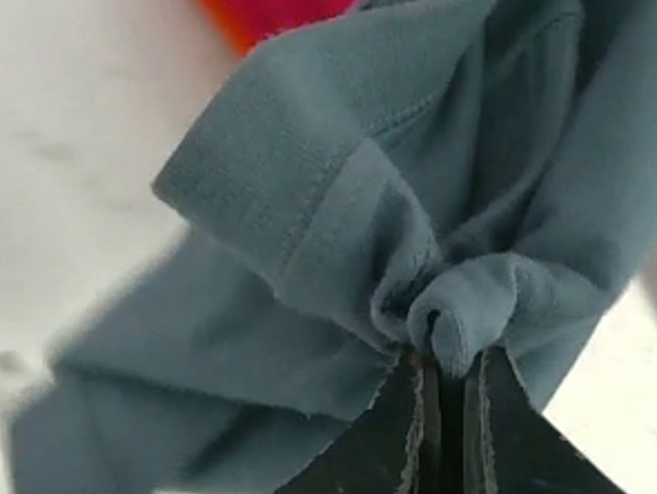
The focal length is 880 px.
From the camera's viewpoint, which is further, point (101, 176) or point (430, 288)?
point (101, 176)

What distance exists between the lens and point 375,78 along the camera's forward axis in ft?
0.536

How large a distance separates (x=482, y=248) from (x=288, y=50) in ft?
0.159

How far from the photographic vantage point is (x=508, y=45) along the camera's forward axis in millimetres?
182

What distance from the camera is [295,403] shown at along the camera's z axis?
168 mm

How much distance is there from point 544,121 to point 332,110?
0.143 feet

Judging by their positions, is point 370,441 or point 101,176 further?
point 101,176

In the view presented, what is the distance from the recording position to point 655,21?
0.553ft

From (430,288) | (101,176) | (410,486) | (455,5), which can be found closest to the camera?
(410,486)

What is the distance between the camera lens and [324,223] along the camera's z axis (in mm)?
150

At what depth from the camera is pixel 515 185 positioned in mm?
161

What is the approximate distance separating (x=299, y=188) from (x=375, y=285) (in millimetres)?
21

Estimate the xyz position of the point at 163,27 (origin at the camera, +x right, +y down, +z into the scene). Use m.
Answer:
(-0.082, -0.111, 0.460)

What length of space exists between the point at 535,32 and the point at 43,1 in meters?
0.310

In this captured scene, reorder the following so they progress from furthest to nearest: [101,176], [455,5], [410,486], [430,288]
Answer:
[101,176] > [455,5] > [430,288] > [410,486]

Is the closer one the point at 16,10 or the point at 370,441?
the point at 370,441

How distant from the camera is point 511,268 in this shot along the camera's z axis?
0.453ft

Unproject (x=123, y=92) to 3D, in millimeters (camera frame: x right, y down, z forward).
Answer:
(-96, -74, 436)

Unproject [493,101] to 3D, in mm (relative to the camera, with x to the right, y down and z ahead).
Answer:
(35, -31, 182)

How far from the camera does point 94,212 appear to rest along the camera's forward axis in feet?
1.339

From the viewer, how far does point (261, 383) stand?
6.84 inches

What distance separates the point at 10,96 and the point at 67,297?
92mm

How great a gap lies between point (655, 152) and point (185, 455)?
0.111 metres
